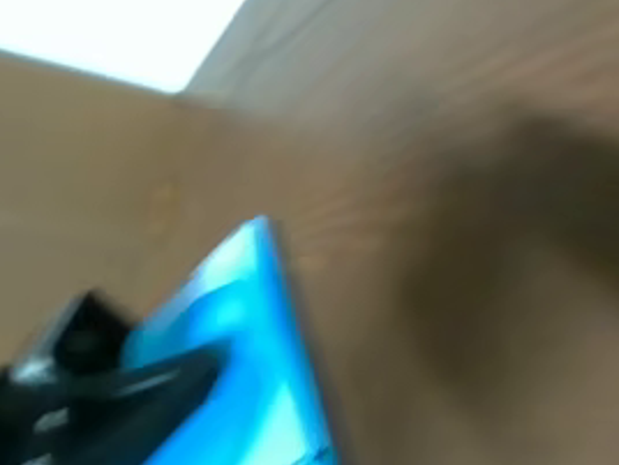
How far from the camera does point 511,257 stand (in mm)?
323

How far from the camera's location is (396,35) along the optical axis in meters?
0.46

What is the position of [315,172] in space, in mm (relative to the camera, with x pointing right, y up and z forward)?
(4, 43, 534)

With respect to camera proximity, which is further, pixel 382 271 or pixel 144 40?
pixel 144 40

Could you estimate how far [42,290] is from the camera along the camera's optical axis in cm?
88.2

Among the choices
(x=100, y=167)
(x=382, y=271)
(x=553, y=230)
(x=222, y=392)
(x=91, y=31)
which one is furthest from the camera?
(x=100, y=167)

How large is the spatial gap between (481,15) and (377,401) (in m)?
0.21

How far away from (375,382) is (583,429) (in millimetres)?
150

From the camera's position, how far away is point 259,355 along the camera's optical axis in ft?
0.65

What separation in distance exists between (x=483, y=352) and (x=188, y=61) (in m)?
0.70

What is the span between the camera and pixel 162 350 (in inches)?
10.26

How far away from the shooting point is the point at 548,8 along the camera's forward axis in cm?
33.0

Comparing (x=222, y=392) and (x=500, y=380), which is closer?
(x=222, y=392)

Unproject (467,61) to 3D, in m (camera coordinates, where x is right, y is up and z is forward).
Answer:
(0.080, 0.087, 0.382)

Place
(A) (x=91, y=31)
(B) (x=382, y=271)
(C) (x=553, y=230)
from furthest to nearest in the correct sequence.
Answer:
(A) (x=91, y=31)
(B) (x=382, y=271)
(C) (x=553, y=230)

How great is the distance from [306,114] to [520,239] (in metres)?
0.28

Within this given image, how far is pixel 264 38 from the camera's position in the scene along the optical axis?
70.4 centimetres

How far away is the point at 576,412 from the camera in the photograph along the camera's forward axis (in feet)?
0.90

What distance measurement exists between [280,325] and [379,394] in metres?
0.21

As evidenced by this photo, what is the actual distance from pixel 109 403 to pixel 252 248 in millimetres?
66

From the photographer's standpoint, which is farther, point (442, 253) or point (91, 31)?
point (91, 31)

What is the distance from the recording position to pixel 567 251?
29.4 centimetres

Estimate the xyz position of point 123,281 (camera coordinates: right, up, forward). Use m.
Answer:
(-0.234, -0.061, 0.936)
